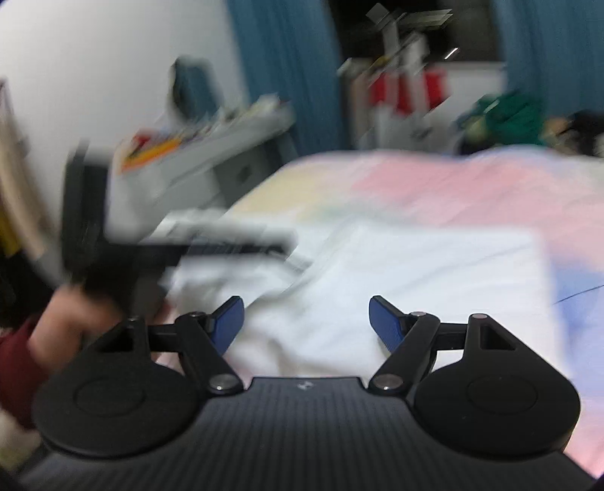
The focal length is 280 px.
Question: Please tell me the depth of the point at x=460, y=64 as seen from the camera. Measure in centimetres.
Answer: 131

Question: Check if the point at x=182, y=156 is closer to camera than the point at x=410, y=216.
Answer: no

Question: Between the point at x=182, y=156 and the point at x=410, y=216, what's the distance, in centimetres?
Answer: 123

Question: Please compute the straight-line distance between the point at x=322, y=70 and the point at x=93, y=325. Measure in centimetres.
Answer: 203

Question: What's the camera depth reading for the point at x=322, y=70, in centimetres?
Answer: 173

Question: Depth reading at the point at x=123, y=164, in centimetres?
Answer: 127

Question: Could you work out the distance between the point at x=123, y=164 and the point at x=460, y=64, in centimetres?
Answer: 208

